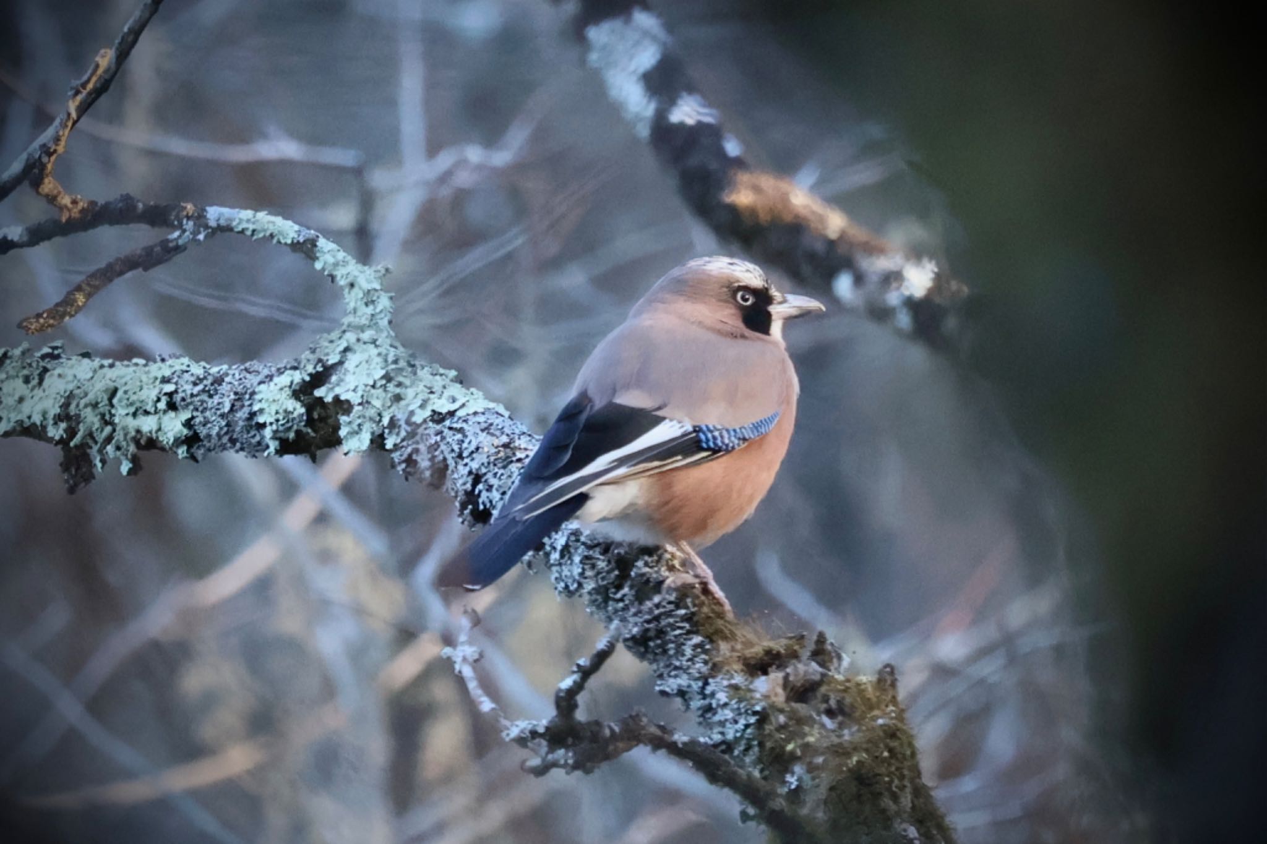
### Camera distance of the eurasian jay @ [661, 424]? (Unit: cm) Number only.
77.5

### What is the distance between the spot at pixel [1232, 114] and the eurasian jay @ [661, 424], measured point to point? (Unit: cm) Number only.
44.6

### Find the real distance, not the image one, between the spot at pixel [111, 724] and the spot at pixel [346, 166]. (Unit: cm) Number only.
41.2

